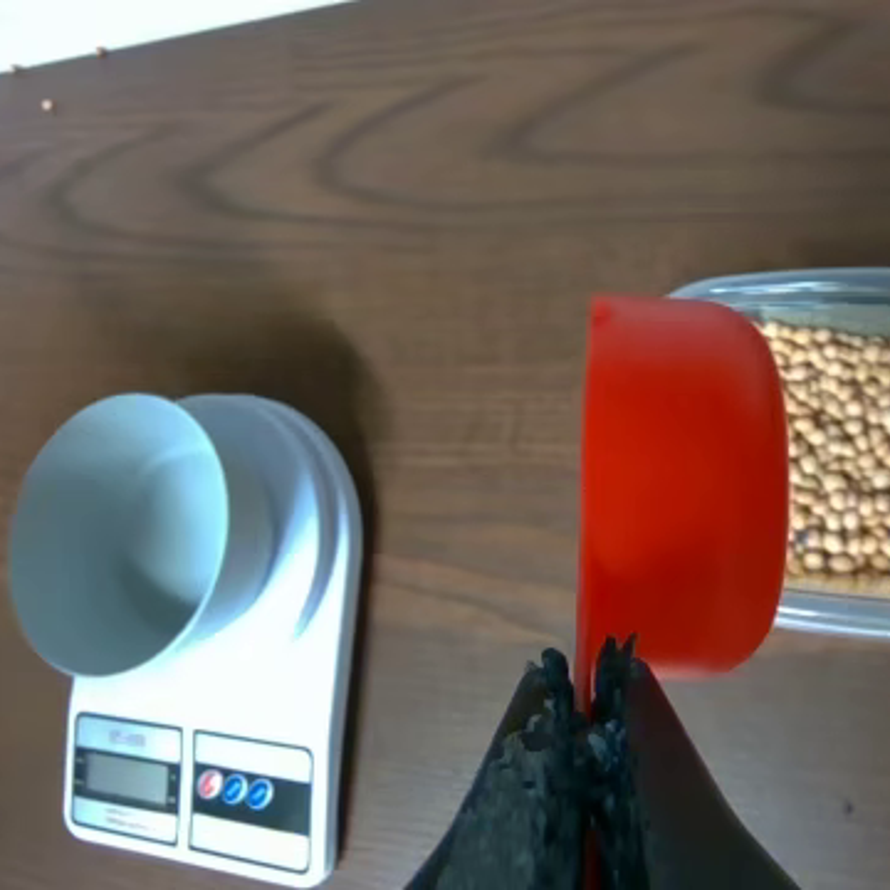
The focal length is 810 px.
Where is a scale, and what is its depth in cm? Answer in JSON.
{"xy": [206, 730], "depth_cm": 37.4}
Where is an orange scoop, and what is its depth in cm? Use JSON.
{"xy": [683, 406], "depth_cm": 11.2}
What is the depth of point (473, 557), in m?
0.372
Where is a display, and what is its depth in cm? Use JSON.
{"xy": [122, 777], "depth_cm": 38.7}
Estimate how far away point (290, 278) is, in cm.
43.6
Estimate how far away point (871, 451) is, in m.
0.281
